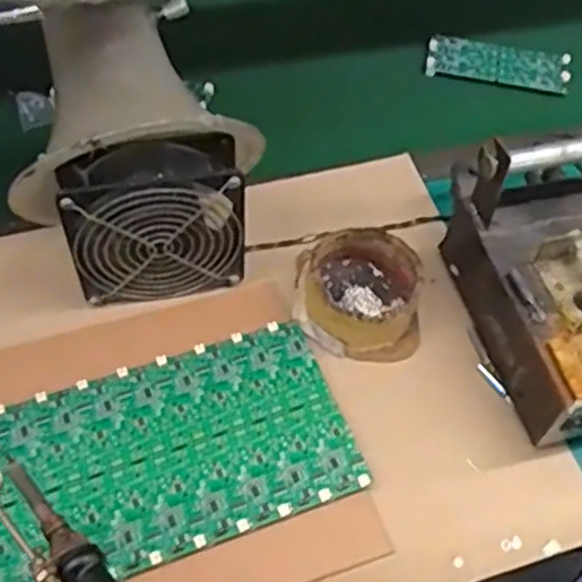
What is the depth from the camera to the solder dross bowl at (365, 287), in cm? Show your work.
Edges: (359, 228), (359, 360)
Physical size parallel to the image plane ≈ 9.8 cm
Size in the image = 360 - 228 = 132 px
Focal length ≈ 750 px
Depth = focal length · physical size / size in the image = 750 · 9.8 / 132 = 55.7 cm
